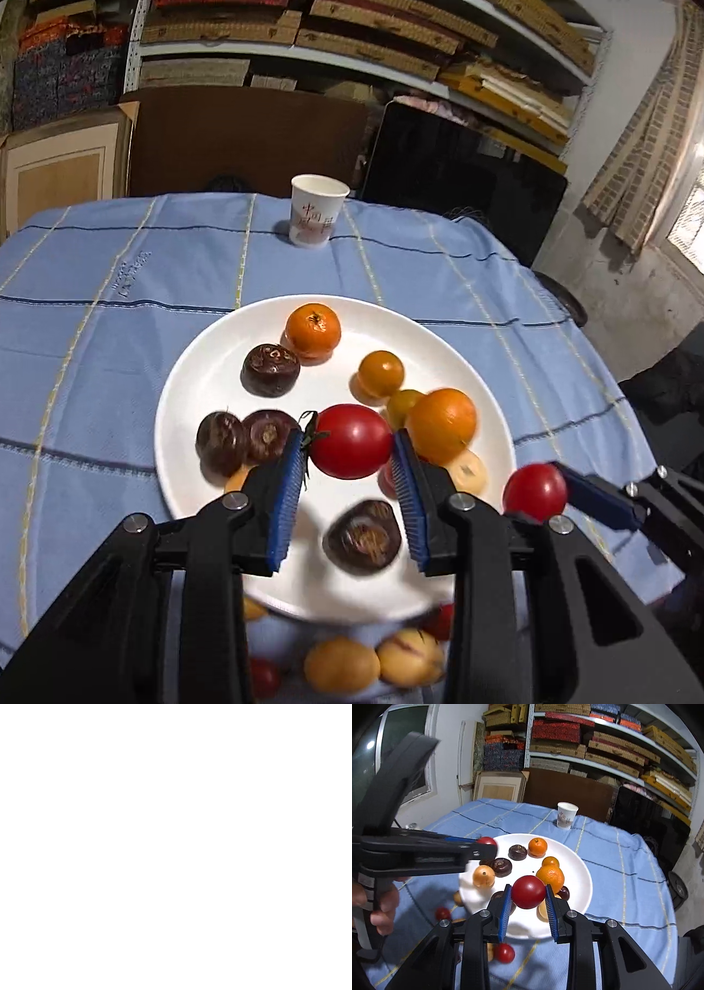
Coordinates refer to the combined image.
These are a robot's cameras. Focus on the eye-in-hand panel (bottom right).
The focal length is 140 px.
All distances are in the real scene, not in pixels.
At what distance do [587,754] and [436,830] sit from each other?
1.258 m

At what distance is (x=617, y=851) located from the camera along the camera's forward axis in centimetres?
39.5

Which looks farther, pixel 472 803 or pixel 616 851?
pixel 472 803

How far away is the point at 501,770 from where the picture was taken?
127.3cm

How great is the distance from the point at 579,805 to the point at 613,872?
992 mm

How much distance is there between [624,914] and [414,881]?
1.582 ft

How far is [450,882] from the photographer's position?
25.2 cm

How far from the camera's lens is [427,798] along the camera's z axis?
97.0cm

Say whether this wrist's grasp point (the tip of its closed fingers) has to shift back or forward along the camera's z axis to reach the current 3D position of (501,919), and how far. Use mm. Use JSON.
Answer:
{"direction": "back", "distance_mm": 56}

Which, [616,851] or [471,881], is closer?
[471,881]

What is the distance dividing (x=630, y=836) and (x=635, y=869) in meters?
0.246

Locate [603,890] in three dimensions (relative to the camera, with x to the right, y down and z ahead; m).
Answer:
(0.168, 0.084, 0.266)

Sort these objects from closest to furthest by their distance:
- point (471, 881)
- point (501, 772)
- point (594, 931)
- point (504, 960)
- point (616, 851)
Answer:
point (594, 931) → point (504, 960) → point (471, 881) → point (616, 851) → point (501, 772)

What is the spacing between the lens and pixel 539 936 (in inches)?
6.17

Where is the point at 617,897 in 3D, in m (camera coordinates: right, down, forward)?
(0.202, 0.099, 0.251)

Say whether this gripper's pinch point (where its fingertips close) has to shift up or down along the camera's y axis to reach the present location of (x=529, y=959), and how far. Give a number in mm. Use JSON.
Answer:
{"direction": "down", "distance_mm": 121}

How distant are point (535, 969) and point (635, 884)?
316 millimetres

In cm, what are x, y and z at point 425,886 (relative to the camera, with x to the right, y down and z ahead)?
(-23.0, 7.3, 23.0)

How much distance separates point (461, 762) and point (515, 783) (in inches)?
26.96

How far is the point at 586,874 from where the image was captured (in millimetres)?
259

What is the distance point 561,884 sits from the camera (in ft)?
0.650

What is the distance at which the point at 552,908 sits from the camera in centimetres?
8.6

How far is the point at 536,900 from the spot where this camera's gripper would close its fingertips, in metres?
0.021

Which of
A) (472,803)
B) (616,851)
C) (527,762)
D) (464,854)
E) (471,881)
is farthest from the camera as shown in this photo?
(527,762)

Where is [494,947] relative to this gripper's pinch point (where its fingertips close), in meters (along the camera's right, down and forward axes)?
(-0.049, 0.096, 0.025)

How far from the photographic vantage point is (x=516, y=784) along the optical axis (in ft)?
3.995

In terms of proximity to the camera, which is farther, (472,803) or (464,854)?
(472,803)
